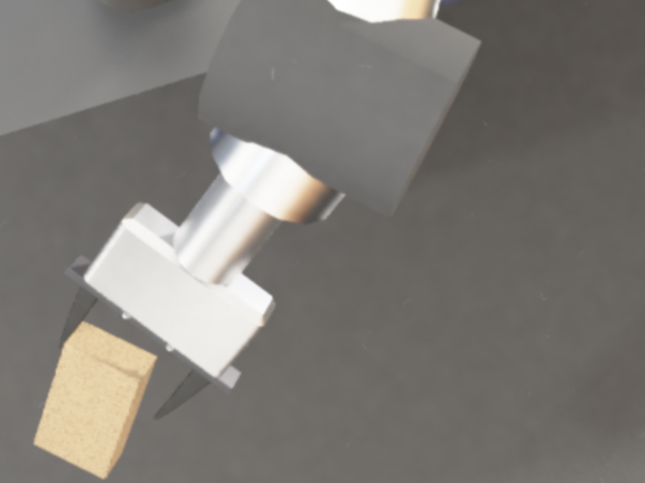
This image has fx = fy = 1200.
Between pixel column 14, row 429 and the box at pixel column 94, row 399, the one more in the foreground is the box at pixel column 94, row 399.
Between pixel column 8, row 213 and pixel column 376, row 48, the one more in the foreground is pixel column 376, row 48.
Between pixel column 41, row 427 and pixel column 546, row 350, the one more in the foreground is pixel column 41, row 427.
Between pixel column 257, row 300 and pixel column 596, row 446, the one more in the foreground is pixel column 257, row 300.
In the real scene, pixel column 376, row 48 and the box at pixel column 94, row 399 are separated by 1.1ft, point to point.
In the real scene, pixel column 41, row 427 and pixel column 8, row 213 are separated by 3.4ft, point to point.
